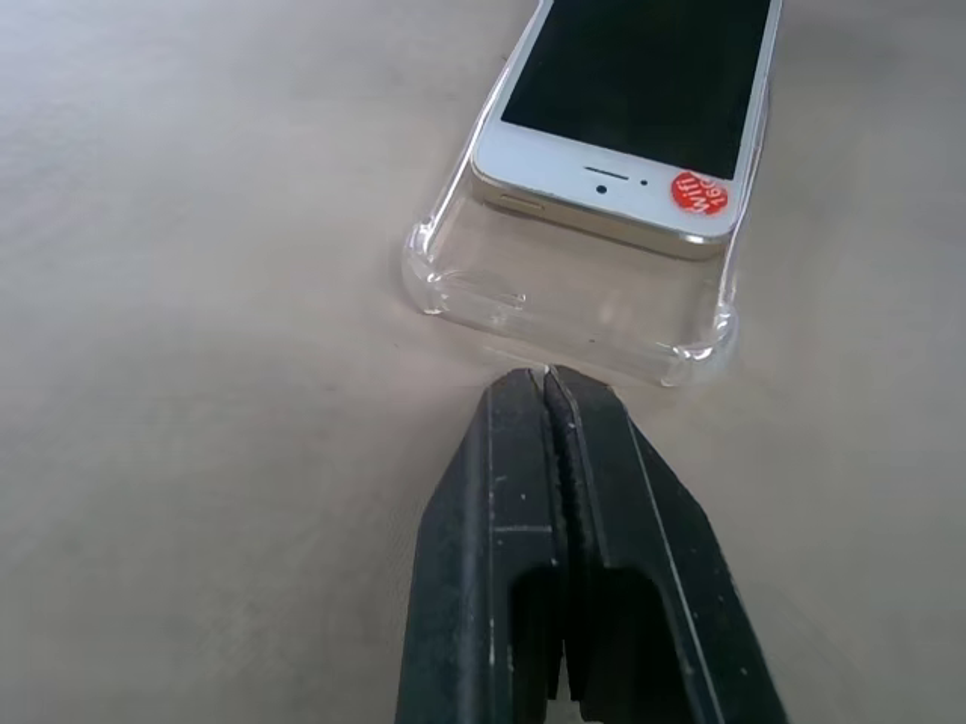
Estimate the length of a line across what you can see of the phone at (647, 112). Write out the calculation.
True span ≈ 5.5 cm
Edges: (503, 85), (758, 134)
Span in the image = √((758 − 503)² + (134 − 85)²) = 260 px
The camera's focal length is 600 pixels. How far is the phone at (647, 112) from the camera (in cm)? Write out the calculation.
Depth = focal length × true span ÷ span in the image = 600 × 5.5 ÷ 260 = 12.7 cm
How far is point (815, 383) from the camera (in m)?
0.107
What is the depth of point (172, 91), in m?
0.146
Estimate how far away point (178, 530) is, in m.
0.094
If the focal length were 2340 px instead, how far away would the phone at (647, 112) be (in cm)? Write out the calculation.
Depth = focal length × true span ÷ span in the image = 2340 × 5.5 ÷ 260 = 49.5 cm
